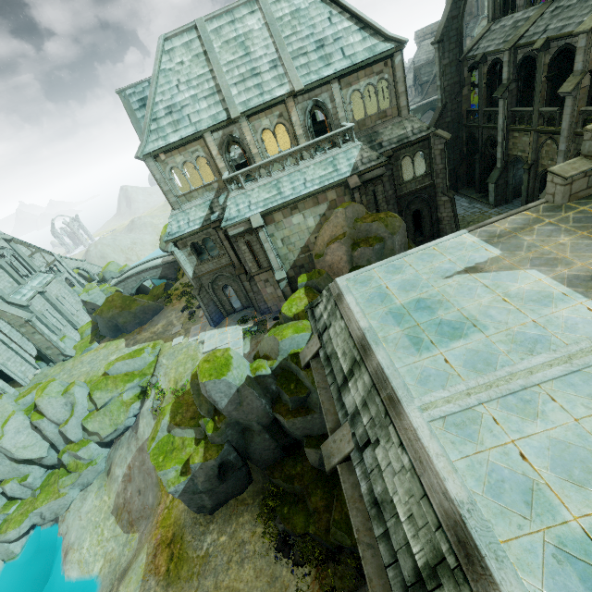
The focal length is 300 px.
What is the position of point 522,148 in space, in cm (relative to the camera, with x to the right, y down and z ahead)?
(1825, -1191, 2389)

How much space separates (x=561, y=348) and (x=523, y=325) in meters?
0.80

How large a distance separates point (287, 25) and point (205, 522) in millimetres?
31404

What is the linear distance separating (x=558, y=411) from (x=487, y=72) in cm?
3102

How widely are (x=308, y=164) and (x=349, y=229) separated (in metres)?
5.36

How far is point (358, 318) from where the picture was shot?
790cm

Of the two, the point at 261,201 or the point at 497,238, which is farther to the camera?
the point at 261,201

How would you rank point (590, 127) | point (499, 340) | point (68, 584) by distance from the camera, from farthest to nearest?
point (68, 584) > point (590, 127) > point (499, 340)

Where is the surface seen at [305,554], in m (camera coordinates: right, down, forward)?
(0.47, 12.49, 14.30)

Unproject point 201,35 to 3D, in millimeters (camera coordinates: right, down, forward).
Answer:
(-6386, -17539, 19938)

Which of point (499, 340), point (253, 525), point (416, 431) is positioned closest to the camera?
point (416, 431)

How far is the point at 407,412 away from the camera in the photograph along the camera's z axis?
5469 millimetres

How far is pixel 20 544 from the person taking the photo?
24750 millimetres

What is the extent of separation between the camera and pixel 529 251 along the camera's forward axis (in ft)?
25.5

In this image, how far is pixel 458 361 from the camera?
5.97m

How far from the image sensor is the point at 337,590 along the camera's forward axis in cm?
1305

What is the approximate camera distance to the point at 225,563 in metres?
15.3

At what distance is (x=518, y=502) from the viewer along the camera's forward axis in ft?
13.2

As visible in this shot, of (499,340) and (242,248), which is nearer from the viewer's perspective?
(499,340)

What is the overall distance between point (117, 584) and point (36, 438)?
44.6 feet

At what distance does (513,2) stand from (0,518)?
2387 inches

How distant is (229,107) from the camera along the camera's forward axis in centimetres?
1950

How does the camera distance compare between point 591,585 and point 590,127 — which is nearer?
point 591,585
